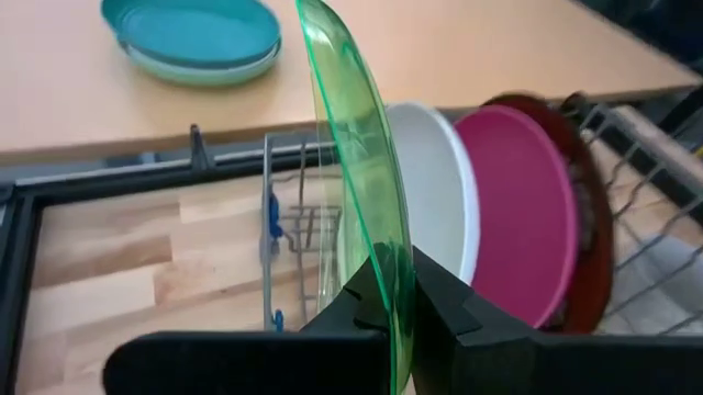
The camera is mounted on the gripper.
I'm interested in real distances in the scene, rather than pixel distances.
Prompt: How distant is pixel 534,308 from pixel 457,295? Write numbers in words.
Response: Nineteen centimetres

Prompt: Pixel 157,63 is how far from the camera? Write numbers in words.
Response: Fifty-one centimetres

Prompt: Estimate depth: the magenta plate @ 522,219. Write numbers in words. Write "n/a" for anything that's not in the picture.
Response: Twenty-five centimetres

